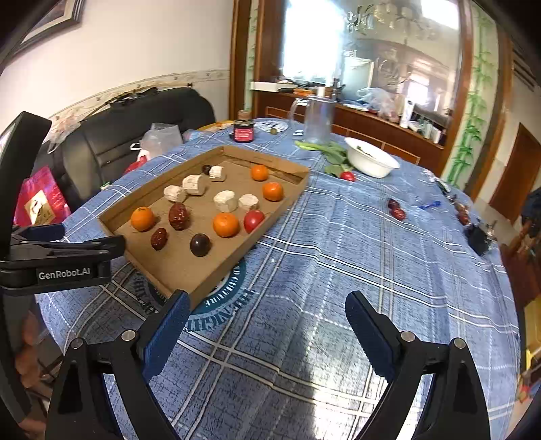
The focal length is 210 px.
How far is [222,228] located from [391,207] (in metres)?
0.318

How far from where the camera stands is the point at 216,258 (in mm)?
241

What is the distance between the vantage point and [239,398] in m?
0.129

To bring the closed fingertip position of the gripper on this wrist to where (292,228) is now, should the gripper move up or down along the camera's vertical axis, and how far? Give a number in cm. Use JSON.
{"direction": "up", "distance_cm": 4.3}

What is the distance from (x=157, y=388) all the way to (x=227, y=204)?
245mm

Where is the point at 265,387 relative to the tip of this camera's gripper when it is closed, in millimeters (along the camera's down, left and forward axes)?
(90, 3, 7)

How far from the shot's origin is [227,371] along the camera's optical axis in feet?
0.480

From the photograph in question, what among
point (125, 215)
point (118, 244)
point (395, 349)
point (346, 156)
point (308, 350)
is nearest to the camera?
point (395, 349)

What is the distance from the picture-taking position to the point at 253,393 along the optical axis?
0.132 meters

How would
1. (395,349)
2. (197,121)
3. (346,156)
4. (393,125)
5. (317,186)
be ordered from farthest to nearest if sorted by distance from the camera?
(197,121) > (393,125) > (346,156) > (317,186) > (395,349)

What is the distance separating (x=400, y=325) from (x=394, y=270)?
0.276 feet

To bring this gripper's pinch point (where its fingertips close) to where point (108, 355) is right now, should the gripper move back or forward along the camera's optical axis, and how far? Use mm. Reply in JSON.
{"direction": "back", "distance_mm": 80}

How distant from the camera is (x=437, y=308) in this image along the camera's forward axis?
0.648 feet

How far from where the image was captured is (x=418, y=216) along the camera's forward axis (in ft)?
1.135

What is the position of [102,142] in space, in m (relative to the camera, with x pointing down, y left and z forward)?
(-0.485, 0.879, 0.763)

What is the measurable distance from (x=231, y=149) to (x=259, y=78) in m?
1.102

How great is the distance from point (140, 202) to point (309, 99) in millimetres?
467

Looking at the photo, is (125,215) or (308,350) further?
(125,215)

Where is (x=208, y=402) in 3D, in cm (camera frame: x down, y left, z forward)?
(13.9, 4.9, 12.4)

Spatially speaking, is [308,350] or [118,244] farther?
[308,350]

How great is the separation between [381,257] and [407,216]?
0.155 meters

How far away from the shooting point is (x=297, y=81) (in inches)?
44.41

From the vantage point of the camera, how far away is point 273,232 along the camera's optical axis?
0.286 metres

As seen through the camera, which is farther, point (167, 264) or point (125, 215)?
point (125, 215)

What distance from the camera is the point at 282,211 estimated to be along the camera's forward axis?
0.300 metres

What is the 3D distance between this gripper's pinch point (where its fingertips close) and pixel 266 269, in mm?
110

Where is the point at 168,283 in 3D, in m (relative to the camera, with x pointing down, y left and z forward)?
(0.056, 0.111, 0.210)
